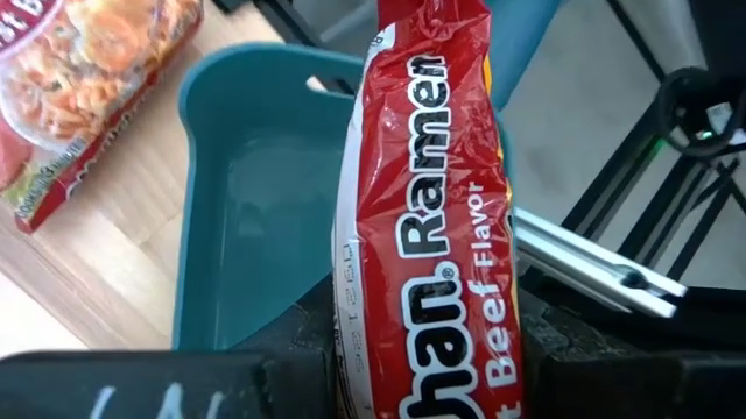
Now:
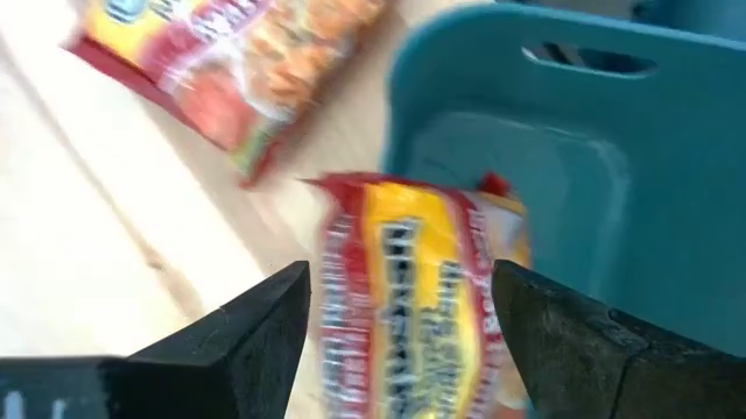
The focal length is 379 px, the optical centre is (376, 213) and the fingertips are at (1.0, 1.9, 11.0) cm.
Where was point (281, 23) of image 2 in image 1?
[54, 54]
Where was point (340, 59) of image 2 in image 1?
[131, 90]
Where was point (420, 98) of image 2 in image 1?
[218, 123]
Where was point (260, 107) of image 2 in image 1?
[38, 140]
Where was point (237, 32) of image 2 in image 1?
out of view
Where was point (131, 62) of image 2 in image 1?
out of view
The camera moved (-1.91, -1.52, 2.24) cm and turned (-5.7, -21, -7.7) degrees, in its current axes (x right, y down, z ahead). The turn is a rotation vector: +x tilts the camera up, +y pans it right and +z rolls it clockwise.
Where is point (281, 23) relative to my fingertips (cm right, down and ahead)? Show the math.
Match in image 1: (54, 54)
Lens distortion: small, but the shift is too small to rely on once the turn is undone
Depth by eye ≈ 15.9 cm
Right of the camera = (x − centre x) × depth ÷ focal length = (281 − 376) × 15.9 ÷ 379 = -4.0 cm
Down from the camera = (y − centre y) × depth ÷ focal length = (23 − 213) × 15.9 ÷ 379 = -8.0 cm
From the fingertips = (right, down, depth) − fingertips = (-4.0, -8.0, 15.9) − (1.0, 1.9, 11.0) = (-5.0, -9.9, 4.9) cm
Would the fingertips close on that exact spot? no
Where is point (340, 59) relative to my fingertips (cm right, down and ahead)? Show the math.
Match in image 1: (131, 90)
Lens distortion: small, but the shift is too small to rely on once the turn is undone
Depth by eye ≈ 16.9 cm
Right of the camera = (x − centre x) × depth ÷ focal length = (340 − 376) × 16.9 ÷ 379 = -1.6 cm
Down from the camera = (y − centre y) × depth ÷ focal length = (59 − 213) × 16.9 ÷ 379 = -6.9 cm
From the fingertips = (right, down, depth) − fingertips = (-1.6, -6.9, 16.9) − (1.0, 1.9, 11.0) = (-2.6, -8.8, 5.9) cm
Would the fingertips close on that exact spot? no
